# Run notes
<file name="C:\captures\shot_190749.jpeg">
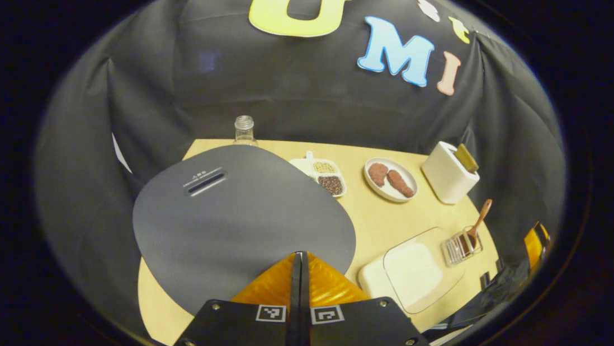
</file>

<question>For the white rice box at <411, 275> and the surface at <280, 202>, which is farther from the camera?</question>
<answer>white rice box at <411, 275></answer>
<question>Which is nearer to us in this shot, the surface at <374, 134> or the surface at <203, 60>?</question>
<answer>surface at <203, 60></answer>
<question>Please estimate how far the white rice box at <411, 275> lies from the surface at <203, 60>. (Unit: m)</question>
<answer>0.921</answer>
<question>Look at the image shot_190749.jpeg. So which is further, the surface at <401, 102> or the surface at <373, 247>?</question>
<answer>surface at <401, 102></answer>
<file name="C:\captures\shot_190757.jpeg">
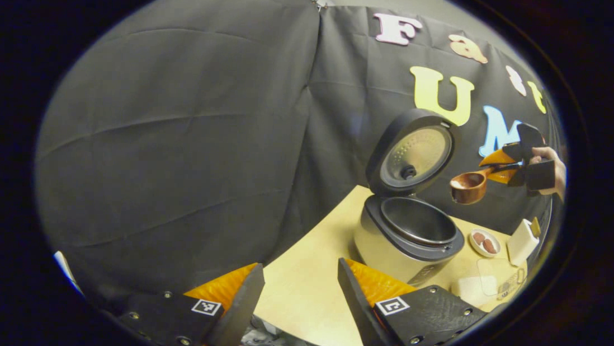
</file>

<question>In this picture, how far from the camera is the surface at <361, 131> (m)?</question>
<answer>0.855</answer>
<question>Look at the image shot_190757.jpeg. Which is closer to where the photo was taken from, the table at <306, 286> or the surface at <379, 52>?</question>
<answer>table at <306, 286></answer>
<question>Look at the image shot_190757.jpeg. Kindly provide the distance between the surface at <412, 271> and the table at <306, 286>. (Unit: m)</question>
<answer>0.225</answer>
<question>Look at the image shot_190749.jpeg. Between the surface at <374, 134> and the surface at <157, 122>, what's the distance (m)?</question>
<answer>0.920</answer>
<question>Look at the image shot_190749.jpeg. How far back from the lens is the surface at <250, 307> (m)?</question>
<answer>0.062</answer>
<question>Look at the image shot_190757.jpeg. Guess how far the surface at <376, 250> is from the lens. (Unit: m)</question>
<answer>0.328</answer>
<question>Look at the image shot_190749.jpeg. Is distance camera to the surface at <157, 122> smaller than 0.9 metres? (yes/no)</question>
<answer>yes</answer>
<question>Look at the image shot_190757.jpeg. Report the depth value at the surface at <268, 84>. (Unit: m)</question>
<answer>0.685</answer>
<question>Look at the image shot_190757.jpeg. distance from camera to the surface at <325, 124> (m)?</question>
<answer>0.926</answer>
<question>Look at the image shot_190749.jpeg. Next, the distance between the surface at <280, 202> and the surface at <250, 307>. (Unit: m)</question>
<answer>0.145</answer>
